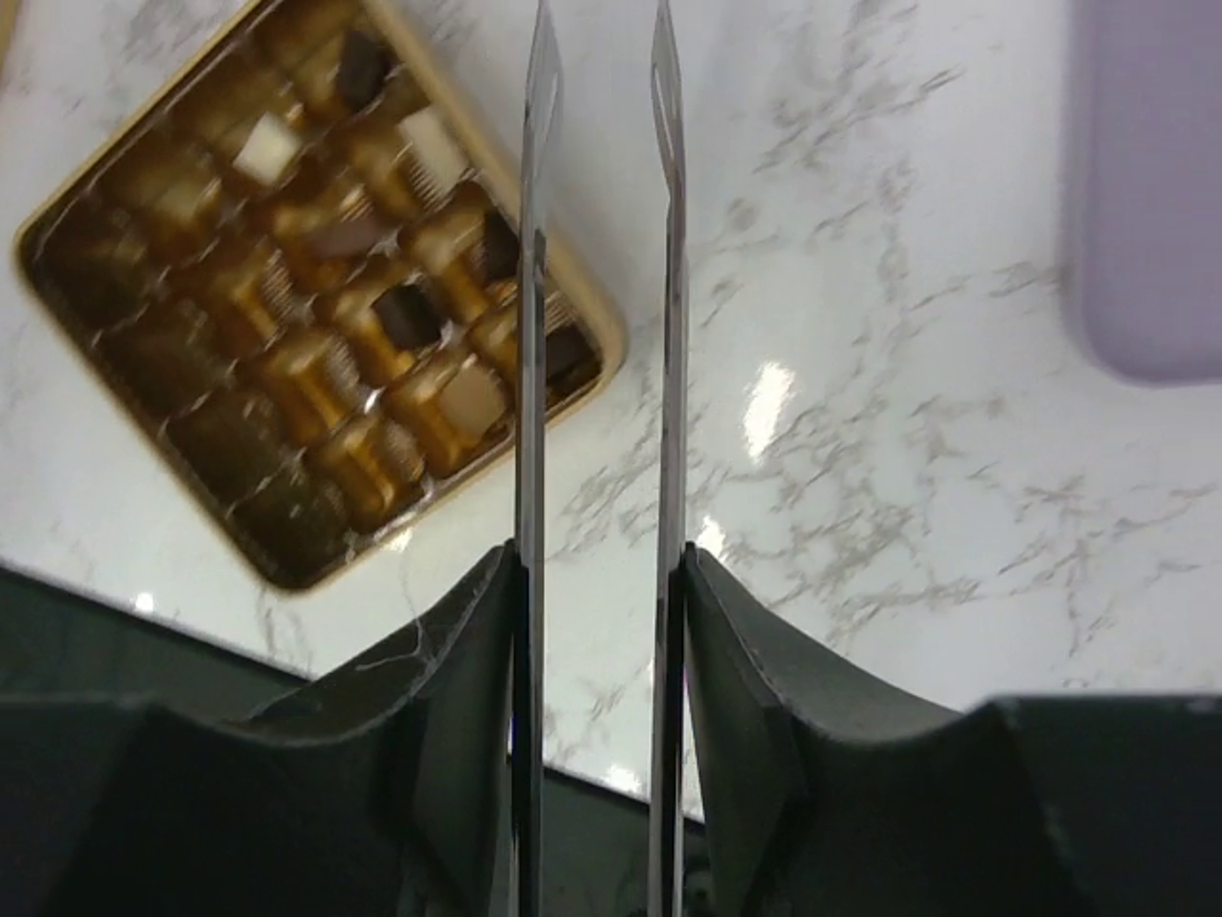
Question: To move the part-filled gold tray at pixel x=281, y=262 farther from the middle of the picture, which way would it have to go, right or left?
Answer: left

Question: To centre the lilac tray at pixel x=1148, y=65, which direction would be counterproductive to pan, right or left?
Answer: left

